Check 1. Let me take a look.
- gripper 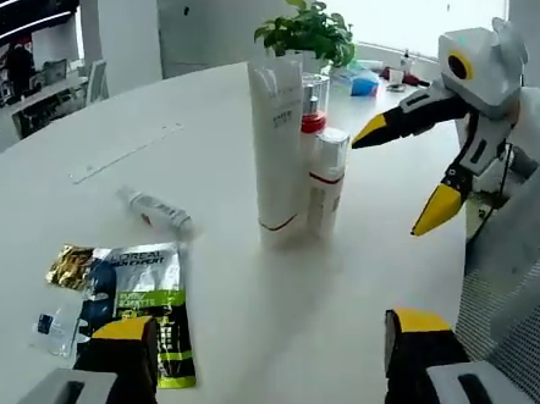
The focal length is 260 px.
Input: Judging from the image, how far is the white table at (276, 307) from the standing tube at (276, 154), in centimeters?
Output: About 13.3 cm.
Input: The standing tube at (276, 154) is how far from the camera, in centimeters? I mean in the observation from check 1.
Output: About 20.0 cm.
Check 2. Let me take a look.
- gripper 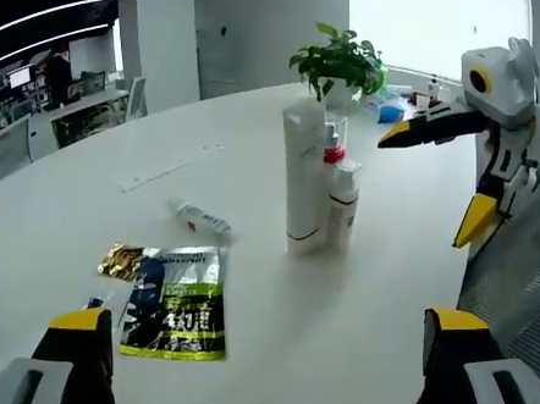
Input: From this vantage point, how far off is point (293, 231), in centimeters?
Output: About 30.4 cm.
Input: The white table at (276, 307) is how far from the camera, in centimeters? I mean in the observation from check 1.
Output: About 22.0 cm.
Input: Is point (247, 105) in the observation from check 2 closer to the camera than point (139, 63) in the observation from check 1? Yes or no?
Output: Yes.
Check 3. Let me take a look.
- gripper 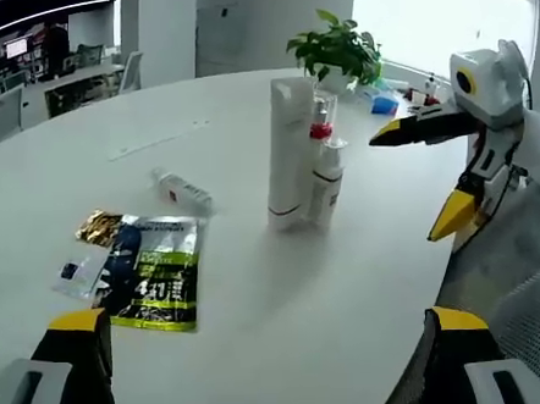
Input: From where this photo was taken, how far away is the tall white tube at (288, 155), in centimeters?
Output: About 25.8 cm.
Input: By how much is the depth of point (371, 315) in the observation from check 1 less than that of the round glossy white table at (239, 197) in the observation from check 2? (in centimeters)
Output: 23.6 cm.
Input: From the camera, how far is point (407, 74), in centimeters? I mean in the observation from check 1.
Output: About 116.8 cm.
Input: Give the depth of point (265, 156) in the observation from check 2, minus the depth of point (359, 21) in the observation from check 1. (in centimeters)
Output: -124.3 cm.
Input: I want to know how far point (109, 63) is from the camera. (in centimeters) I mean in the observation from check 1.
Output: About 206.0 cm.
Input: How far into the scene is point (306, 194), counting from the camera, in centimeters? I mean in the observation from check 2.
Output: About 27.3 cm.
